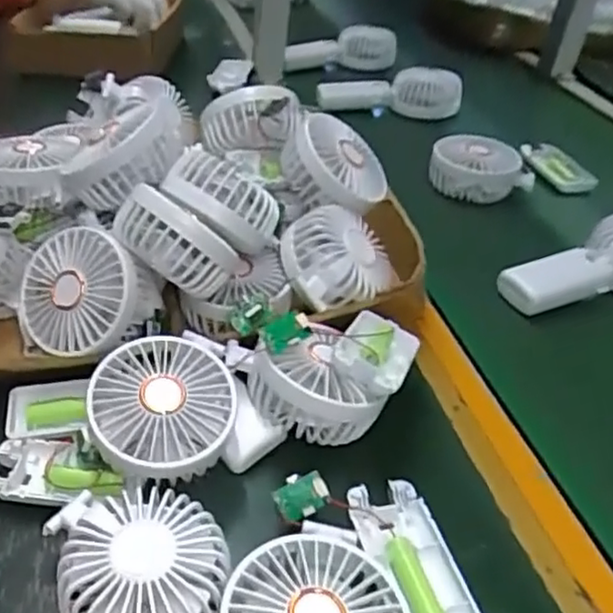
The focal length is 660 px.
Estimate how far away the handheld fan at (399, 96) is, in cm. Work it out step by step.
Edge pixels: (317, 85), (461, 99)
Physical size ≈ 18.3 cm
Apparent size = √((461 − 317)² + (99 − 85)²) = 145 px
Depth = focal length × physical size / apparent size = 660 × 18.3 / 145 = 83.3 cm
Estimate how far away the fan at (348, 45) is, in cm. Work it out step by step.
Edge pixels: (285, 48), (397, 48)
Physical size ≈ 16.0 cm
Apparent size = 397 − 285 = 112 px
Depth = focal length × physical size / apparent size = 660 × 16.0 / 112 = 94.3 cm
